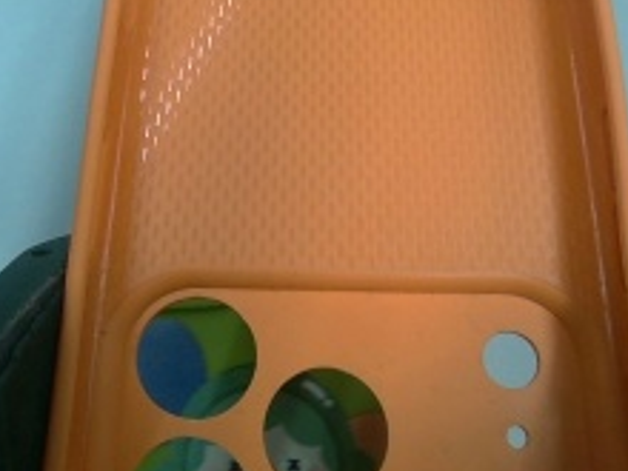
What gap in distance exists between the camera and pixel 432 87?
0.094 metres

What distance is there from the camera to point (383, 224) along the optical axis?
87 mm

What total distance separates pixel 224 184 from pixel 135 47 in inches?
1.02

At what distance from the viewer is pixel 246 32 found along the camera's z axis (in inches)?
3.76

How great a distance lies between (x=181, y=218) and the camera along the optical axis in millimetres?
85

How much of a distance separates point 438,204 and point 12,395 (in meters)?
0.059

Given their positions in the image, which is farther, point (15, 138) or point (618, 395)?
point (15, 138)

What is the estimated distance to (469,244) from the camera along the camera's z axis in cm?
8.7

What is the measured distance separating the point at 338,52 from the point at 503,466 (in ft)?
0.205

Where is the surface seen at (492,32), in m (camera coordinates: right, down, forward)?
(0.028, -0.032, 0.098)

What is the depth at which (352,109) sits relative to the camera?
0.092 metres

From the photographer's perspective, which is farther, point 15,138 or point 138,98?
point 15,138

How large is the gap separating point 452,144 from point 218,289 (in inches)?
1.57

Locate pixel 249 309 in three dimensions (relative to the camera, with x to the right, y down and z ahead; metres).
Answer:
(-0.009, 0.010, 0.082)

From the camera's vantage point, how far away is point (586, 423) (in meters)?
0.081

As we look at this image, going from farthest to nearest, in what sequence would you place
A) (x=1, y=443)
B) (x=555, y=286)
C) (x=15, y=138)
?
(x=15, y=138)
(x=555, y=286)
(x=1, y=443)

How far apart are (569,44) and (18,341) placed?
3.51 inches

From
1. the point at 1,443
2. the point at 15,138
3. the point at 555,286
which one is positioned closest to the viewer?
the point at 1,443

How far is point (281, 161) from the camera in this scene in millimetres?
89

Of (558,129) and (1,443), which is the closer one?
(1,443)

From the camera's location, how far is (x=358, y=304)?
0.083 m

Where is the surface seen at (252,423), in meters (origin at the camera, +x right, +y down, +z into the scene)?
(-0.008, 0.024, 0.078)
